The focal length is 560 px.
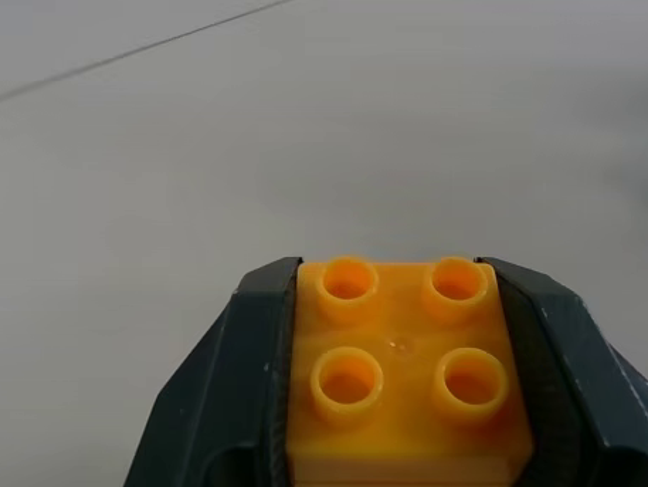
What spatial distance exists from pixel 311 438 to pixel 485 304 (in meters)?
0.033

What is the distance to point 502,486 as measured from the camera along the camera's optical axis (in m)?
0.074

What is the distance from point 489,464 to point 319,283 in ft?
0.115

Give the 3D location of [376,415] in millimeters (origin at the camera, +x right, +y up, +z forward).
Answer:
(7, -22, 73)

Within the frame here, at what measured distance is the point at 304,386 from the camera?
0.077 metres

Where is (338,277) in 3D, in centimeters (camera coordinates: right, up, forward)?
(0.2, -0.5, 9.0)

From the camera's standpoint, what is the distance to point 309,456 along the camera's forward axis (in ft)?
0.231

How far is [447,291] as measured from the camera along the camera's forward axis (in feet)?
0.288

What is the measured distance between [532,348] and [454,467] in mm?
18

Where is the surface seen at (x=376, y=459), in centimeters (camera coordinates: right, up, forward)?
(0.7, -2.7, 7.0)

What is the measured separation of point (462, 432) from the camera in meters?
0.070

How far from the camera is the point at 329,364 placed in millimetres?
75

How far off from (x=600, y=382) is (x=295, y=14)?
0.265 m

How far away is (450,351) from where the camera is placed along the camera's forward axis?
3.13 inches

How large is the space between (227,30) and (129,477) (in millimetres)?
251

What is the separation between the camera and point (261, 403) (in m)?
0.061

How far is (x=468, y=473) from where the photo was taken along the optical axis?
0.072 metres
